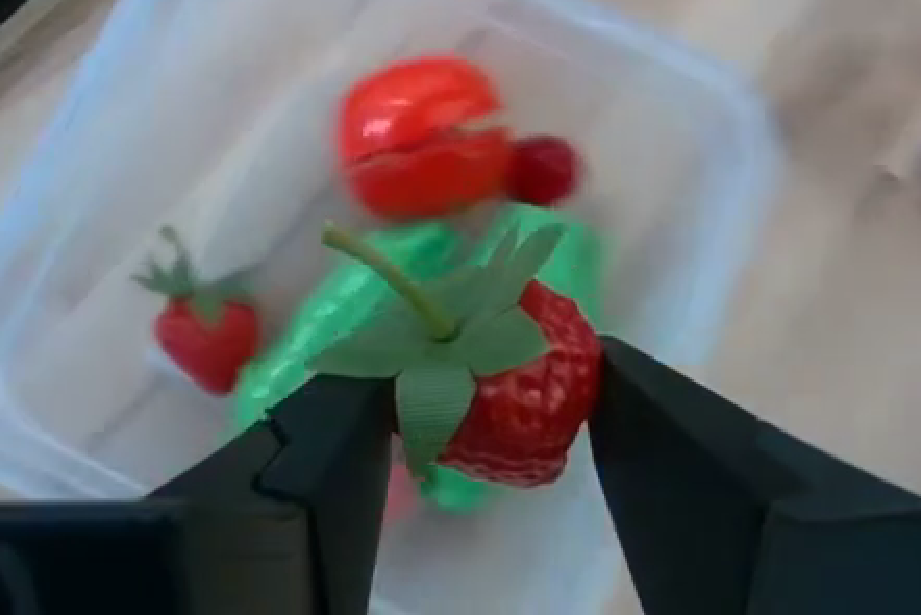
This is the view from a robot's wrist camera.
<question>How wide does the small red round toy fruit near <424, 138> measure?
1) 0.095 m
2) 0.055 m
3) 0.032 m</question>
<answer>2</answer>
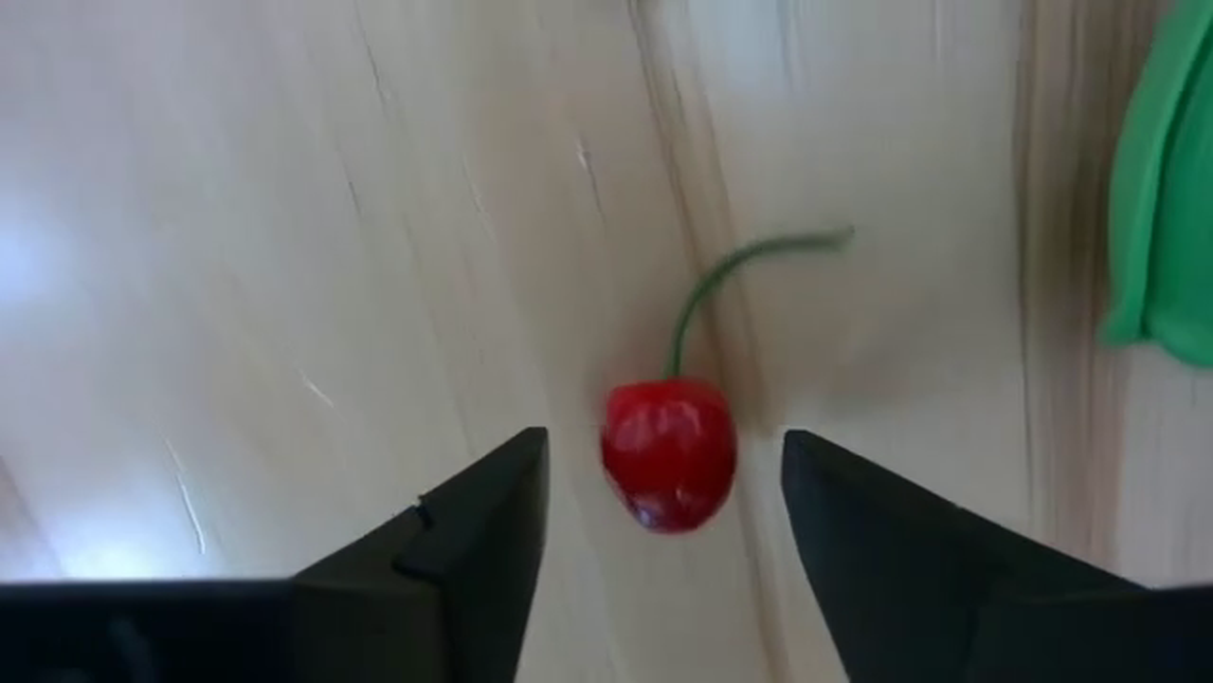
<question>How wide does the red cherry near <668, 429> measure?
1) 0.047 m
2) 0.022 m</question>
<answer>2</answer>
